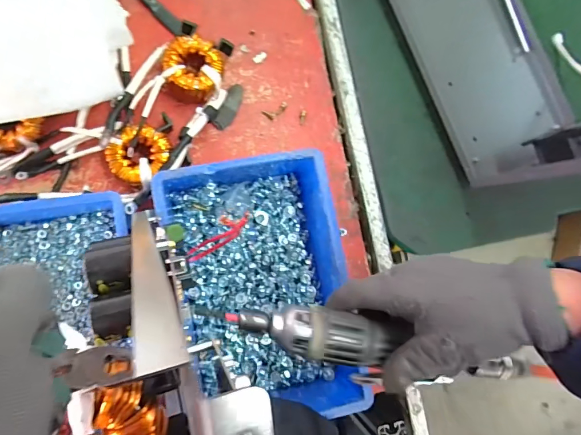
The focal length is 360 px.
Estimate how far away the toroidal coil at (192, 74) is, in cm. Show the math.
Edge pixels: (210, 41), (179, 99)
True size ≈ 8.7 cm
Size in the image = √((210 − 179)² + (99 − 41)²) = 66 px
Depth = focal length × true size ÷ size in the image = 360 × 8.7 ÷ 66 = 47.5 cm
